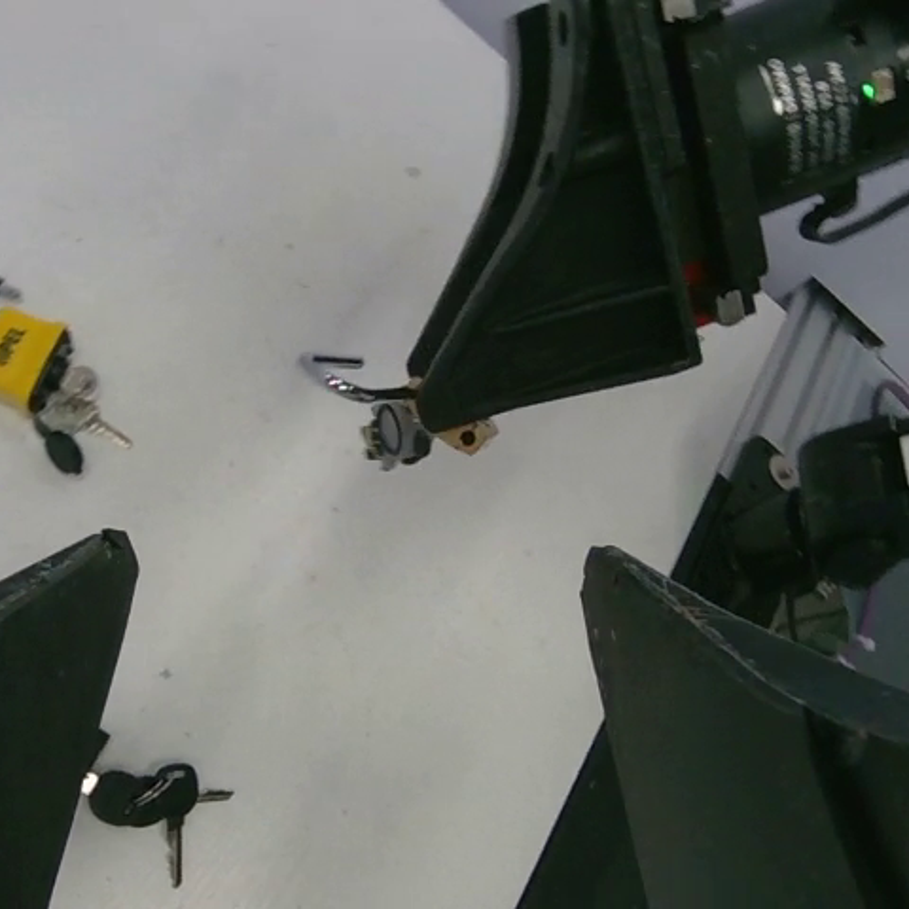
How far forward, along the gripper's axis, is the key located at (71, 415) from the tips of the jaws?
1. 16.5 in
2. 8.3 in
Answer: 2.
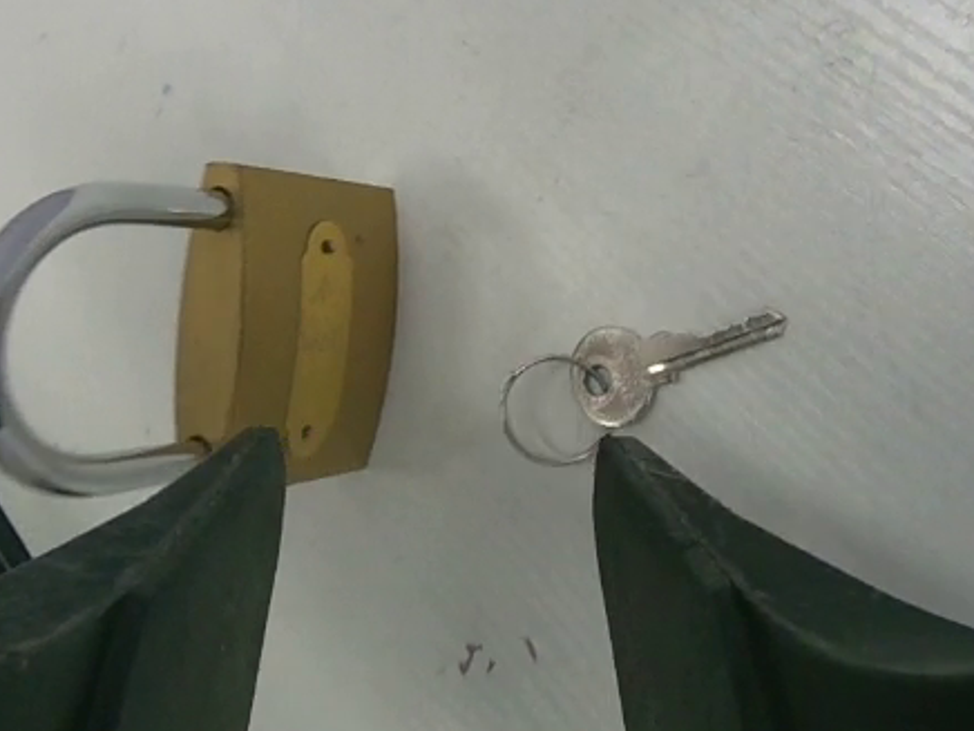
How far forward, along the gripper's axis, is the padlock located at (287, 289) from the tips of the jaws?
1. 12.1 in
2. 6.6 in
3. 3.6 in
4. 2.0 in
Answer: 4.
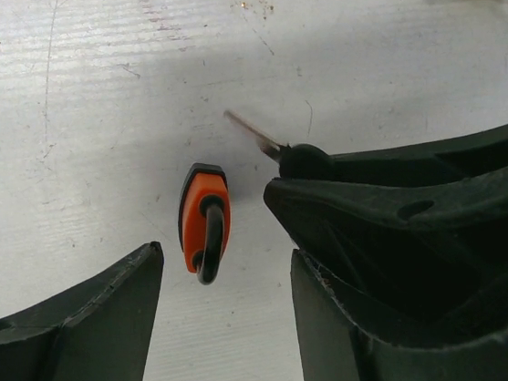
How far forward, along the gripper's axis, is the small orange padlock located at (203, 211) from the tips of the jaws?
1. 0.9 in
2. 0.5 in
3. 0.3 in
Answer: 1.
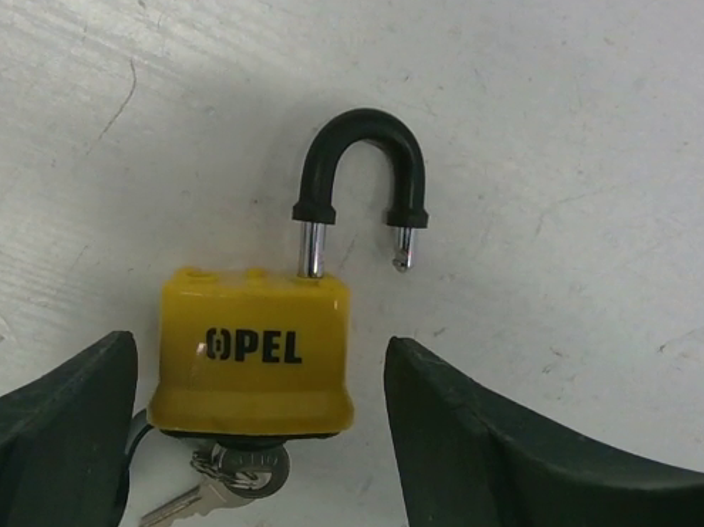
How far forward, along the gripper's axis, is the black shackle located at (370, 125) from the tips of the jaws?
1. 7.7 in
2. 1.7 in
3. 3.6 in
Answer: 2.
